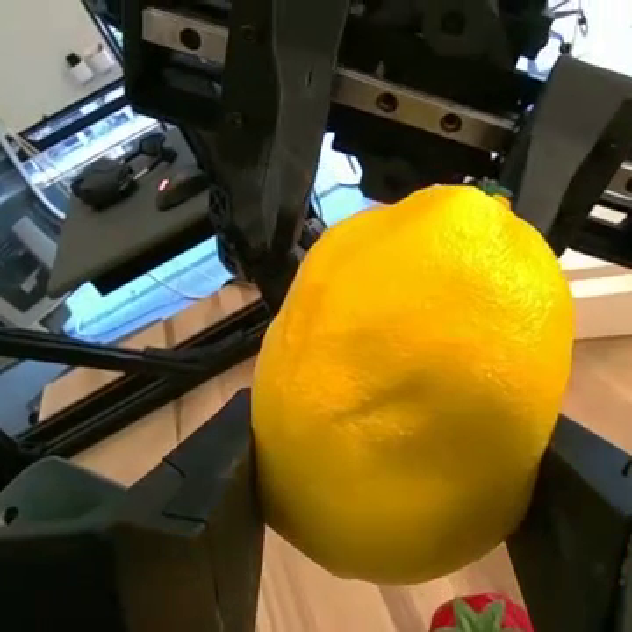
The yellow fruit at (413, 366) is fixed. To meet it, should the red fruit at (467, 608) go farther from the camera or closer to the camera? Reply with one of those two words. closer
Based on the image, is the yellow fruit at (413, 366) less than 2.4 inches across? yes
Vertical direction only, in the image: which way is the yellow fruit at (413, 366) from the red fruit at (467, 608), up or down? up
